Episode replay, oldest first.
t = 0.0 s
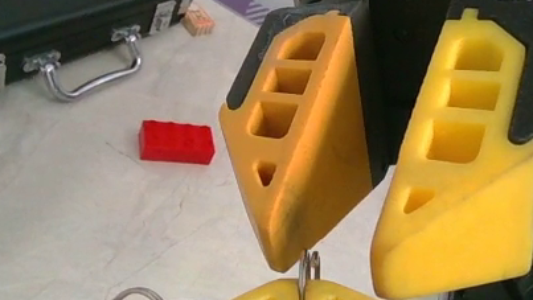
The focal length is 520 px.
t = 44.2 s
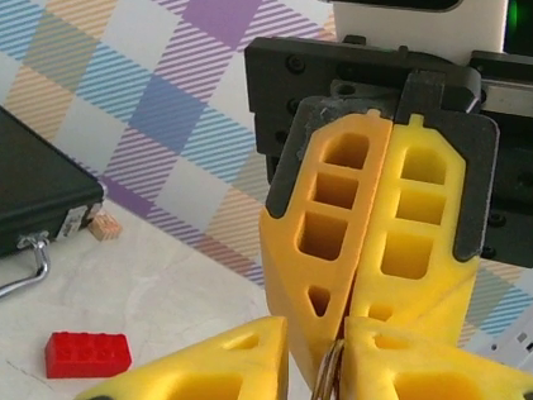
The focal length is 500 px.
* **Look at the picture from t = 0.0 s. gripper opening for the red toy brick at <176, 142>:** 34mm
